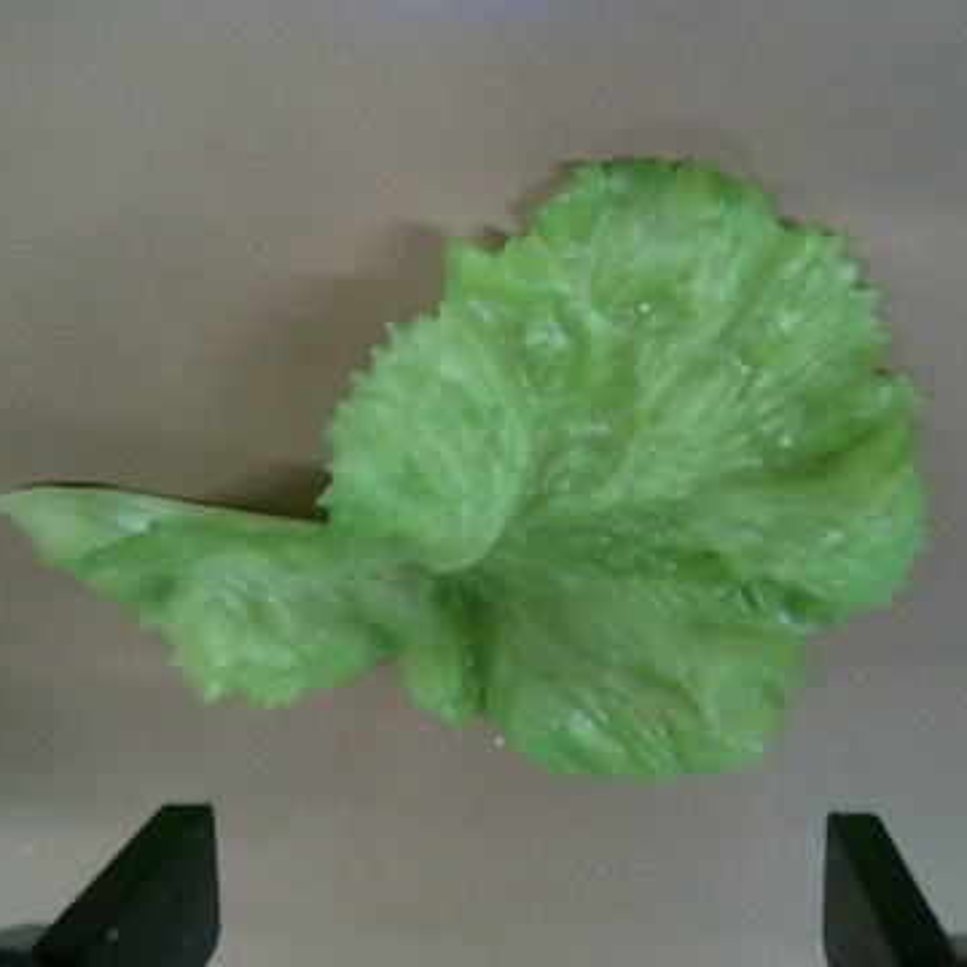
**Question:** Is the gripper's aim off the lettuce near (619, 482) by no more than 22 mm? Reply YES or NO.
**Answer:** NO.

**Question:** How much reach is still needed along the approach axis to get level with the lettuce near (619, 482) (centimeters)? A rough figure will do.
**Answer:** 3 cm.

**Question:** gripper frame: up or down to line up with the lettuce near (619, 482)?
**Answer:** Up.

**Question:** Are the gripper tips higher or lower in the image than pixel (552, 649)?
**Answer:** Lower.

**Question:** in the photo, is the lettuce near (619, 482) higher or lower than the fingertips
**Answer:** Higher.

